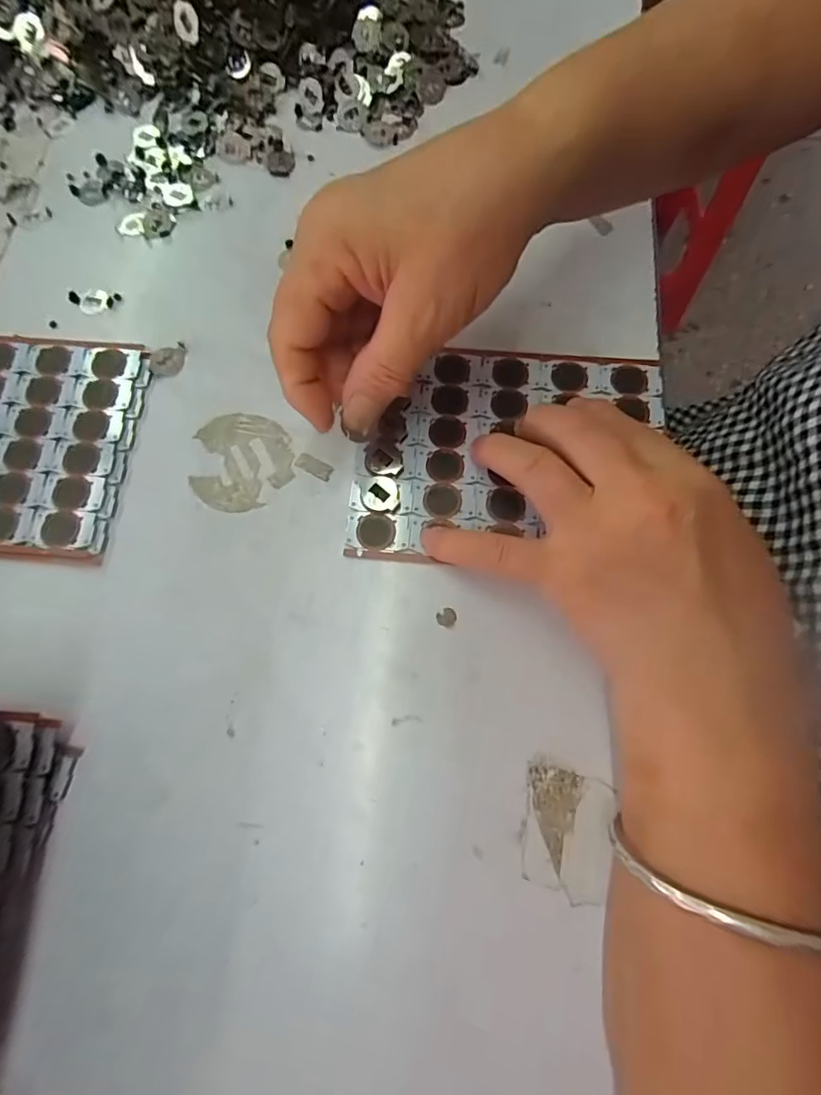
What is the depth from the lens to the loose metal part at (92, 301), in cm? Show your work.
Edge pixels: (68, 301), (122, 300)
True size across the view ≈ 3.0 cm
Apparent size = √((122 − 68)² + (301 − 300)²) = 54 px
Focal length ≈ 490 px
Depth = focal length × true size ÷ apparent size = 490 × 3.0 ÷ 54 = 27.2 cm
